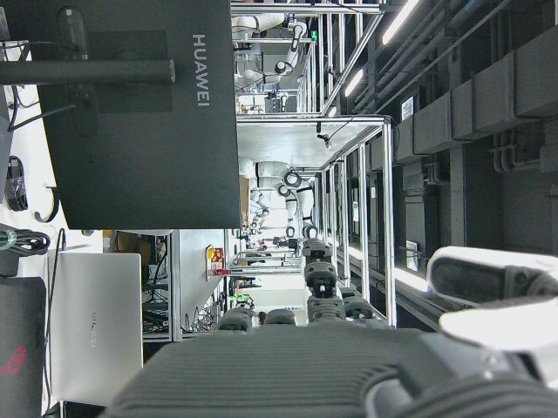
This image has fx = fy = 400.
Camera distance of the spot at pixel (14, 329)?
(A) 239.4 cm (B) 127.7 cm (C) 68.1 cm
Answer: C
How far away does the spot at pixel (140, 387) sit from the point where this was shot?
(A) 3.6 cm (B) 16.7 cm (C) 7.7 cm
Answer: C
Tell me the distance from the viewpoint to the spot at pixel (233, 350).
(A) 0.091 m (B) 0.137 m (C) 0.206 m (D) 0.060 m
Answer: A
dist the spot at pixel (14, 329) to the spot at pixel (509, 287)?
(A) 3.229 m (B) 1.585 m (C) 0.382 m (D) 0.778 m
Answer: D
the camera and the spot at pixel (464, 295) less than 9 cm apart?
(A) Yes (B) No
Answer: B
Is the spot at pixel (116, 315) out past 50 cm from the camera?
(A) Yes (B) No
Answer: A
